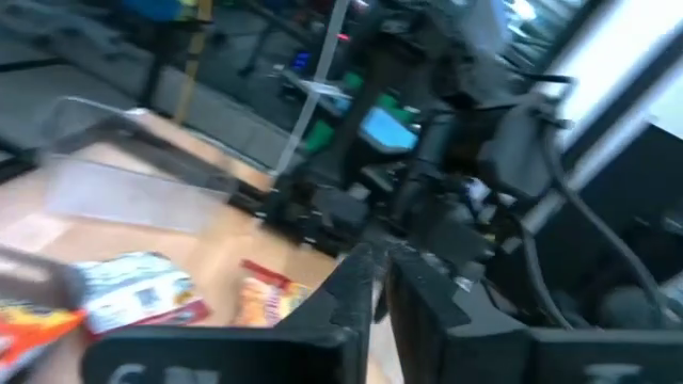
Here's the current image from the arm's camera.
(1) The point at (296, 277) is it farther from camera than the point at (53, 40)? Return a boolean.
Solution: False
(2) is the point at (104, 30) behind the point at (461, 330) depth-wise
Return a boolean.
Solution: True
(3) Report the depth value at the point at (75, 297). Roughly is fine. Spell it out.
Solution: Thirty-six centimetres.
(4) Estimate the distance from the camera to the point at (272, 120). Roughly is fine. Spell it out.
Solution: Three hundred forty-three centimetres.
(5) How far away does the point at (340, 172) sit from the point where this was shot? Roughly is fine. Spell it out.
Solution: Sixty-four centimetres.
